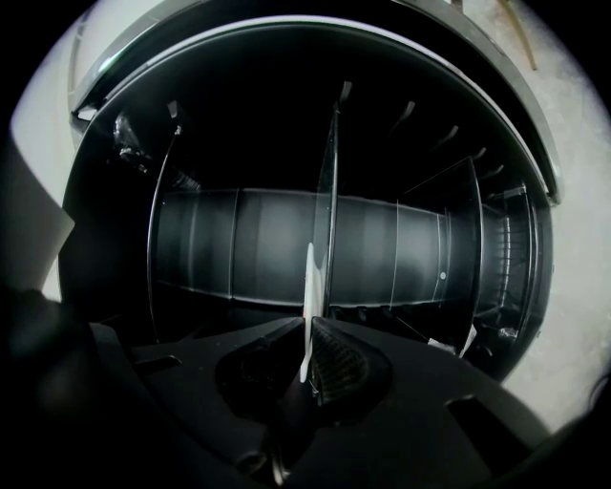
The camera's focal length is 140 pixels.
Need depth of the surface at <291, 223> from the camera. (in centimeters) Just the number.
36.5
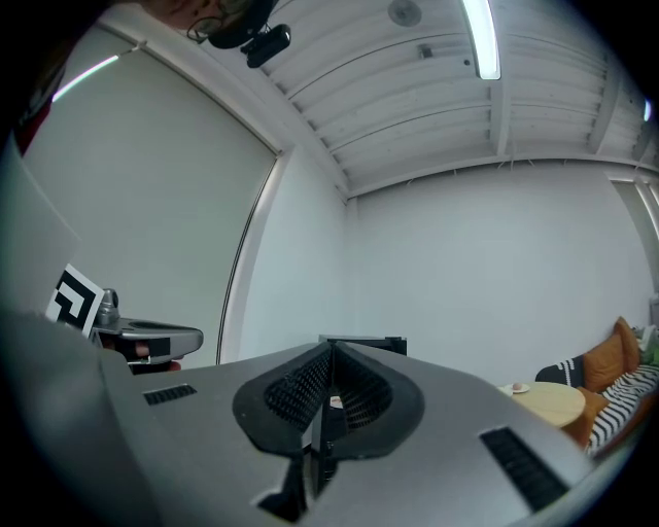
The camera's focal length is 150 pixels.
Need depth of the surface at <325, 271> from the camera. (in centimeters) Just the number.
154.1
